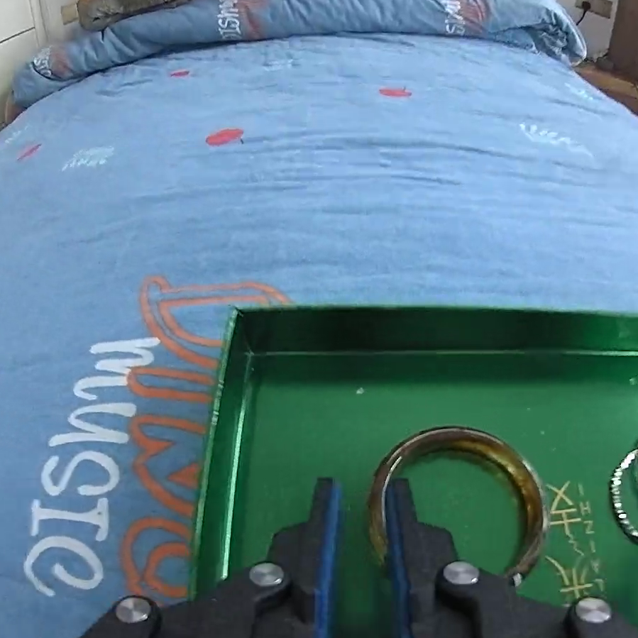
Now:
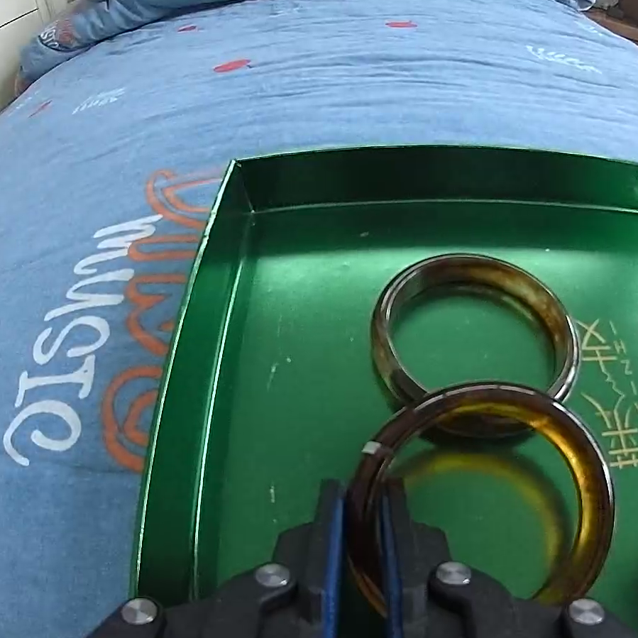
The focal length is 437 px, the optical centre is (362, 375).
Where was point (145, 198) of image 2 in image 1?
[140, 312]
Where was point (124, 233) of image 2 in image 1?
[121, 354]
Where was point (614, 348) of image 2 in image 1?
[579, 509]
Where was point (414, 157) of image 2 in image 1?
[411, 317]
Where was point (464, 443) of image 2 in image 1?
hidden
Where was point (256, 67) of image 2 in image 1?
[249, 143]
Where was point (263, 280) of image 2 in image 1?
[263, 439]
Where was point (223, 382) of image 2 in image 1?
[235, 545]
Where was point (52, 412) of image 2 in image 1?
[71, 550]
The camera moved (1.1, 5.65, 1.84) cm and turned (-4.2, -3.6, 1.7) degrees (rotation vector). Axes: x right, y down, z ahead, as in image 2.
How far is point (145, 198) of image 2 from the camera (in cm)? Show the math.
Match in image 1: (140, 312)
Lens distortion: too large to triangulate
Depth ~ 23.1 cm
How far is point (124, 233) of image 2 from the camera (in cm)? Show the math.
Match in image 1: (121, 354)
Lens distortion: too large to triangulate
Depth ~ 21.3 cm
